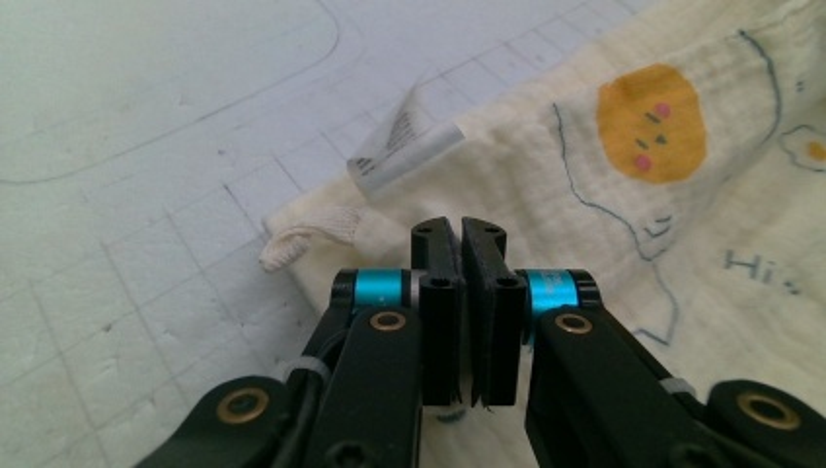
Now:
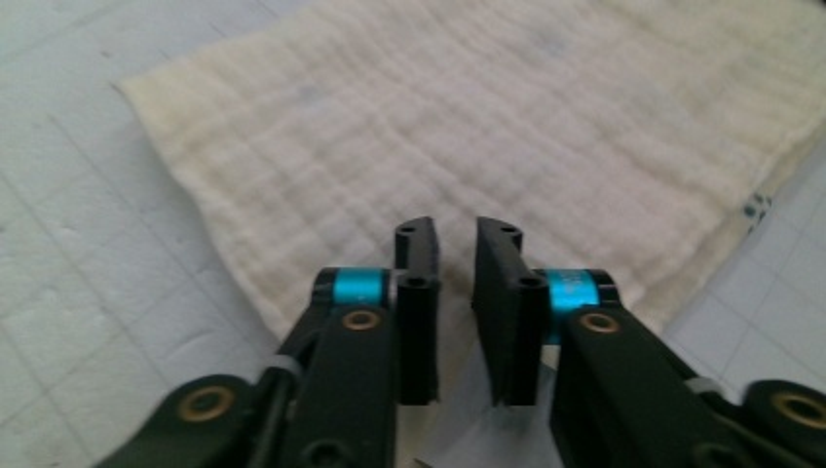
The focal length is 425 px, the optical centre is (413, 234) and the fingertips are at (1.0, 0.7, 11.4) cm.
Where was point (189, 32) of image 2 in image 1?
[299, 138]
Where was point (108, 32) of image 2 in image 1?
[225, 128]
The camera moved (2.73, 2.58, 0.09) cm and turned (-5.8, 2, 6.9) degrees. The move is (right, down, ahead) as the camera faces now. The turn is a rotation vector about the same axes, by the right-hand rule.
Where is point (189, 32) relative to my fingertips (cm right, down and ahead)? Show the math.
Same point in image 1: (299, 138)
Lens distortion: small
Without the rotation = (299, 138) rotated by (5.8, -2, -6.9) degrees = (266, 106)
Parallax in x = 266 - 189 = 77 px
Pixels from centre = 266 - 413 = -147 px
Depth = (focal length × move right - pixels from centre × move ahead) / parallax = (425 × 2.73 - (-147) × 0.09) / 77 = (1160.25 - (-13.23)) / 77 = 1173.48 / 77 = 15.2 cm
Right of the camera = (x - centre x) × depth / focal length = (189 - 413) × 15.2 / 425 = -8.0 cm
Down from the camera = (y - centre y) × depth / focal length = (32 - 234) × 15.2 / 425 = -7.2 cm
Offset = (right, down, depth) - fingertips = (-8.0, -7.2, 15.2) - (1.0, 0.7, 11.4) = (-9.0, -7.9, 3.8) cm
Is that point where the fingertips would close? no
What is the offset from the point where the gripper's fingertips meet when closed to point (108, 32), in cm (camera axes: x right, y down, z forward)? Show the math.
Same point in image 1: (225, 128)
Lens distortion: small
Without the rotation = (225, 128) rotated by (5.8, -2, -6.9) degrees = (187, 105)
Parallax in x = 187 - 108 = 79 px
Pixels from centre = 187 - 413 = -226 px
Depth = (focal length × move right - pixels from centre × move ahead) / parallax = (425 × 2.73 - (-226) × 0.09) / 79 = (1160.25 - (-20.34)) / 79 = 1180.59 / 79 = 14.9 cm
Right of the camera ≈ -10.8 cm
Down from the camera ≈ -7.2 cm
Offset = (right, down, depth) - fingertips = (-10.8, -7.2, 14.9) - (1.0, 0.7, 11.4) = (-11.8, -7.9, 3.5) cm
Is that point where the fingertips would close? no
